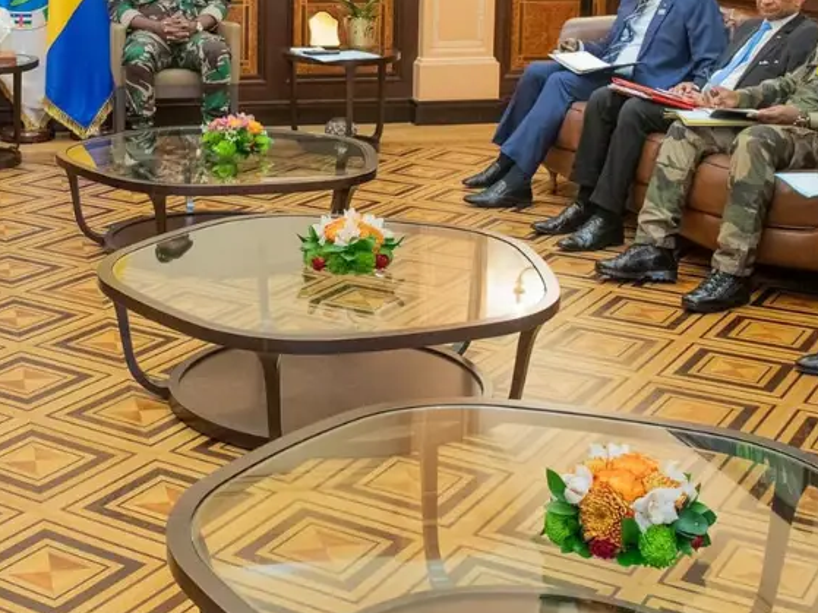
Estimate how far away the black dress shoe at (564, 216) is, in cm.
569.5
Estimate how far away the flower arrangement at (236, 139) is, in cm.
500.8
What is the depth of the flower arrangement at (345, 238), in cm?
368.0
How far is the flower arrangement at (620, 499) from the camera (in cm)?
212.7
